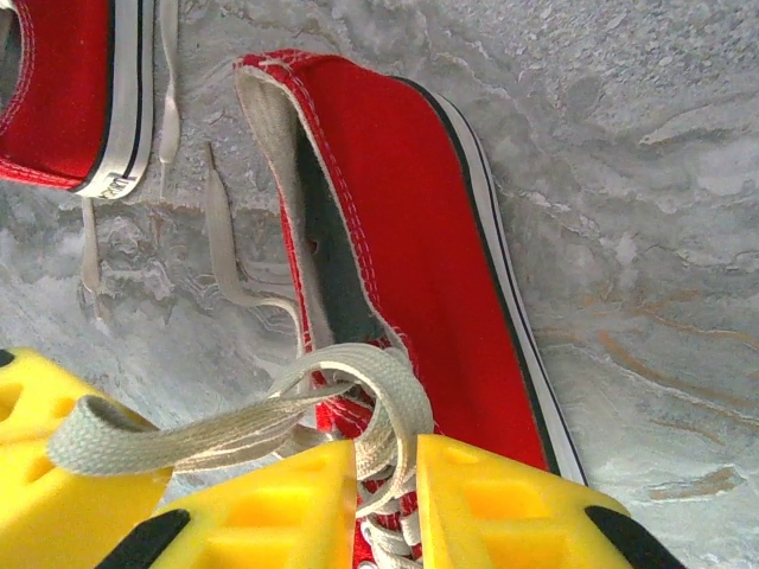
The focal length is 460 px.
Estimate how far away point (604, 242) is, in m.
0.146
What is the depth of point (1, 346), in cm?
37.2
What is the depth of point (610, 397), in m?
0.145
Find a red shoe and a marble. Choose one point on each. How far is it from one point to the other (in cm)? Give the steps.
Red shoe: pixel (391, 219), depth ~ 13.7 cm
Marble: pixel (612, 112), depth ~ 14.5 cm
Gap in the image plane ~ 7.8 cm
Depth gap = 14.5 - 13.7 = 0.8 cm
Total distance = sqrt(gap in the image plane**2 + depth gap**2) = sqrt(7.8**2 + 0.8**2) = 7.8 cm
